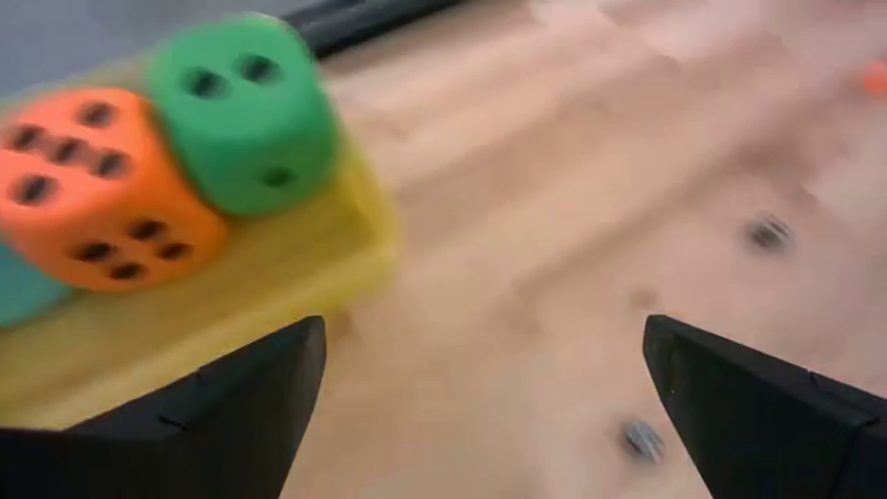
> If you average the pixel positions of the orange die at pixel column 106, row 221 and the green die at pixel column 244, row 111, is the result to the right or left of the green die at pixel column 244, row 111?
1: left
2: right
1
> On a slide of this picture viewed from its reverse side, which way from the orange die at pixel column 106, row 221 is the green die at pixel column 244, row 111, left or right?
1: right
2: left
2
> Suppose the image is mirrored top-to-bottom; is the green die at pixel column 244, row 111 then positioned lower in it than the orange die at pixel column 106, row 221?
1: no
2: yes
2
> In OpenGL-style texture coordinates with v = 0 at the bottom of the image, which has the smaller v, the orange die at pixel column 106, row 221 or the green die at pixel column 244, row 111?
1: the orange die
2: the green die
1
